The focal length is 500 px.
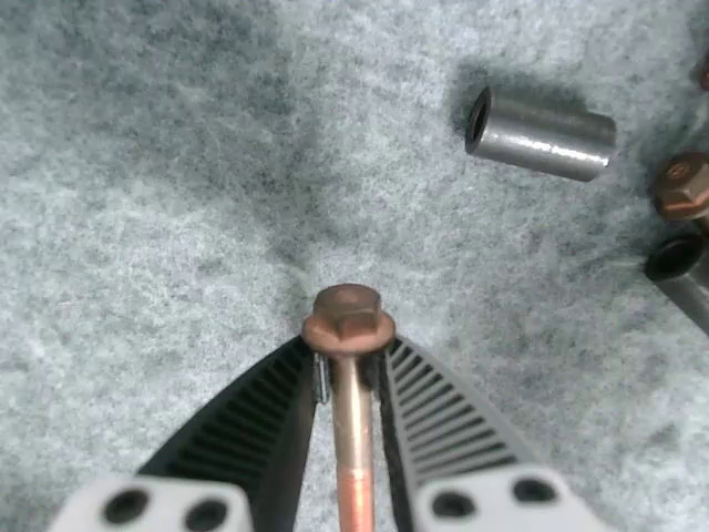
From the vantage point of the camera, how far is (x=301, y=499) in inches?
6.95

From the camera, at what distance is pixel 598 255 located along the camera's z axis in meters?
0.152

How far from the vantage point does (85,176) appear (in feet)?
0.455

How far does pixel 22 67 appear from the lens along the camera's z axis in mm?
129

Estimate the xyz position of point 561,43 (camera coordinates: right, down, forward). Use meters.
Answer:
(0.055, -0.059, 0.133)

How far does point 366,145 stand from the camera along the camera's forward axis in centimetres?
13.9

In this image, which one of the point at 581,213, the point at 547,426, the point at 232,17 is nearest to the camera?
the point at 232,17

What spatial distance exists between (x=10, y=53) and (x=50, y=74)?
0.011m

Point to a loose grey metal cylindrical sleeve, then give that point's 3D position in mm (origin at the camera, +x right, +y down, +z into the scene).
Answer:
(540, 133), at (47, -33, 126)

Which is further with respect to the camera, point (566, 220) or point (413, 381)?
point (566, 220)

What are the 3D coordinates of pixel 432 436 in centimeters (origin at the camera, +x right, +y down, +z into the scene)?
(1.4, 3.0, 8.7)

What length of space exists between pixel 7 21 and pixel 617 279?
7.26 inches

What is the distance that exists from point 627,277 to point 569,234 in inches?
0.96

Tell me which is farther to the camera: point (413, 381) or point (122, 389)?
point (122, 389)

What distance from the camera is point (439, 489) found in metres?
0.072

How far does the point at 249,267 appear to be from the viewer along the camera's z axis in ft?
0.488

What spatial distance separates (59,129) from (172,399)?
87 mm

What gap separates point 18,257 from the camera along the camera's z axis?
5.72 inches
